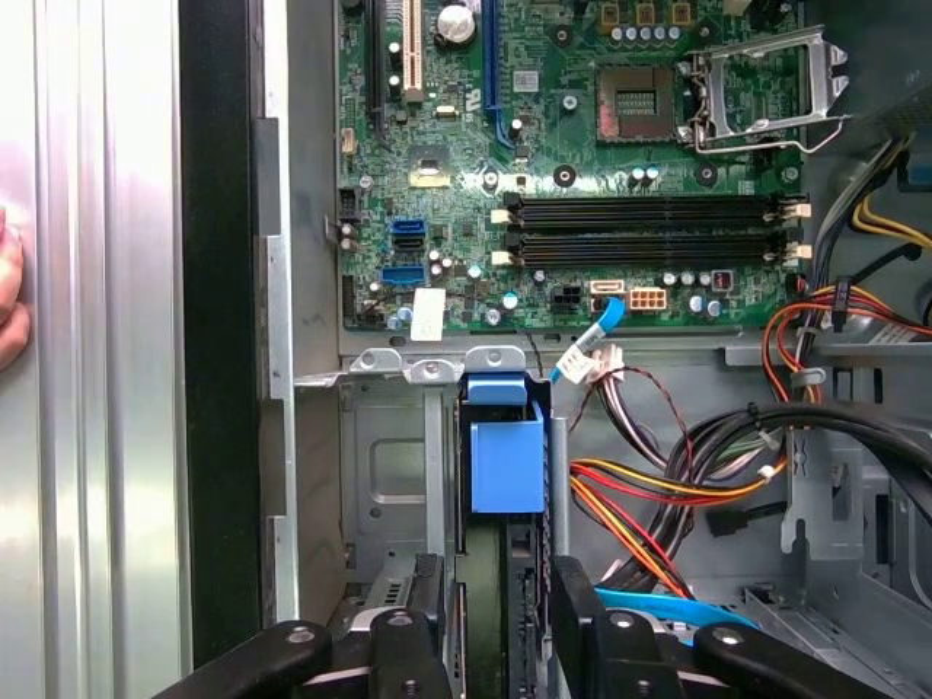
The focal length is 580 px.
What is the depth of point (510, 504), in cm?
16.5
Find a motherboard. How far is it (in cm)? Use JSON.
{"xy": [526, 175], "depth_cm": 30.4}
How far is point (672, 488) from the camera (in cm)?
24.5
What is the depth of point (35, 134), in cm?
32.9
